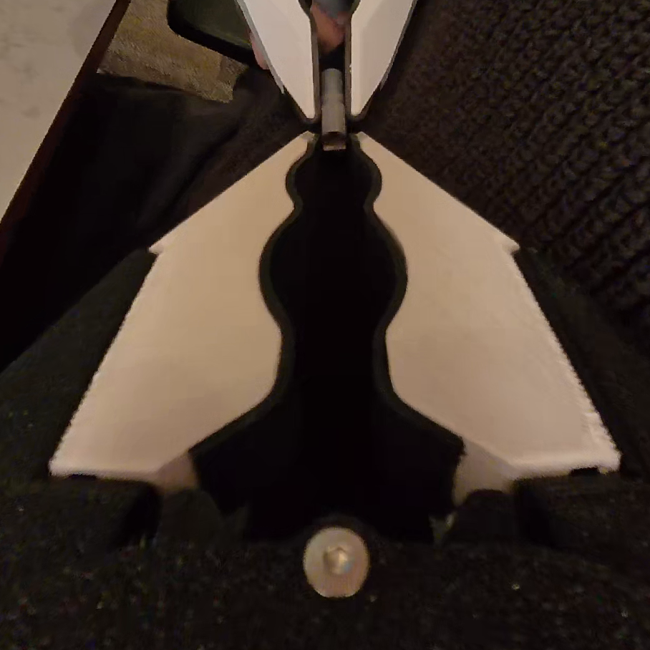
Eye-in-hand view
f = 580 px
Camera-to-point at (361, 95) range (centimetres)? 14.8 cm
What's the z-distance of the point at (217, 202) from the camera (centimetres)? 10.5 cm
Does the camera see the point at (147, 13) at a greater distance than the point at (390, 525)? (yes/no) yes
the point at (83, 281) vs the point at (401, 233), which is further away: the point at (83, 281)
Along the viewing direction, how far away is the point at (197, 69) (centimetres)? 118.7 cm
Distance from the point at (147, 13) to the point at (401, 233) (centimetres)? 134.5 cm
